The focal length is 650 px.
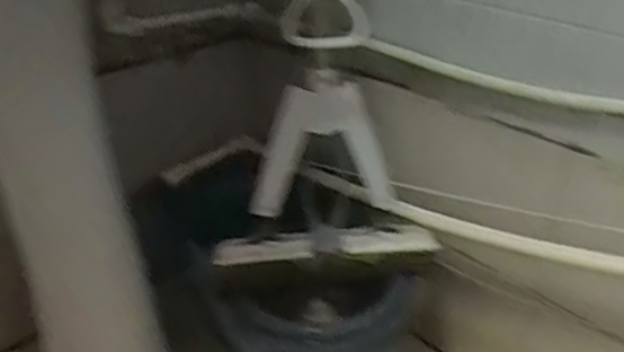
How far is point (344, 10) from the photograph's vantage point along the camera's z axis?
68.1cm

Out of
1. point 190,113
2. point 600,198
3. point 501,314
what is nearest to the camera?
point 600,198

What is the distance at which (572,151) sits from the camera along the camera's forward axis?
2.355ft

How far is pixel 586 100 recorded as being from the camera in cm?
67.3

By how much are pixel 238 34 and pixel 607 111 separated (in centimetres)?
68.5

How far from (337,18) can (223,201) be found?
0.523 meters

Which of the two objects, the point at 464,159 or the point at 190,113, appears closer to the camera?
the point at 464,159

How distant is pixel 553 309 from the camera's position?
32.00 inches

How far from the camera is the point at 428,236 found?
2.581 feet

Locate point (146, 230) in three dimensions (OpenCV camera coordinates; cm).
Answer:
(-26.6, 8.8, 105.2)

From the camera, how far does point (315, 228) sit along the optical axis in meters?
0.772

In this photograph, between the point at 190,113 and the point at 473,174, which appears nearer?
the point at 473,174

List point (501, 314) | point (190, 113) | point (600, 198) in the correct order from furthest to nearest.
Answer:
point (190, 113) > point (501, 314) > point (600, 198)

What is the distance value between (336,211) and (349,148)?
0.251ft

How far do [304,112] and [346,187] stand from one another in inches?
4.23

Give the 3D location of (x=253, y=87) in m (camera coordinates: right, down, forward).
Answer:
(-0.124, -0.189, 1.392)

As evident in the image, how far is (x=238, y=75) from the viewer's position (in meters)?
1.328

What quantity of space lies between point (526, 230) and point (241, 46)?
2.250 ft

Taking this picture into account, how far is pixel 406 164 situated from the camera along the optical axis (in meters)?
0.776

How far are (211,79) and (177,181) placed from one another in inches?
12.00

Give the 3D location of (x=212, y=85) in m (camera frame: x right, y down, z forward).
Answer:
(-0.194, -0.176, 1.267)

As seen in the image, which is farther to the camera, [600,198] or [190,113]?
[190,113]

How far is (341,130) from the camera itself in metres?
0.745
